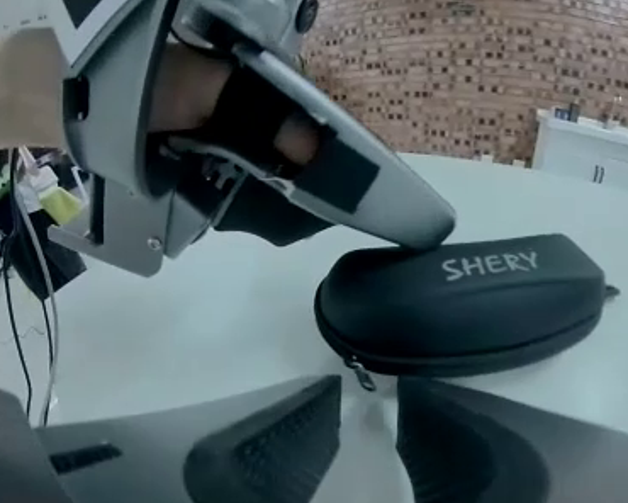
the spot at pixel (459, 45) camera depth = 128 cm
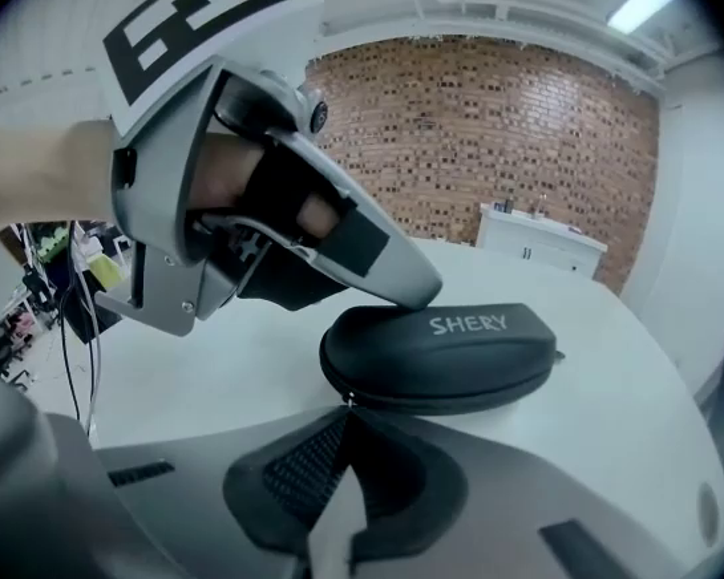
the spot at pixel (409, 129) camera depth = 157 cm
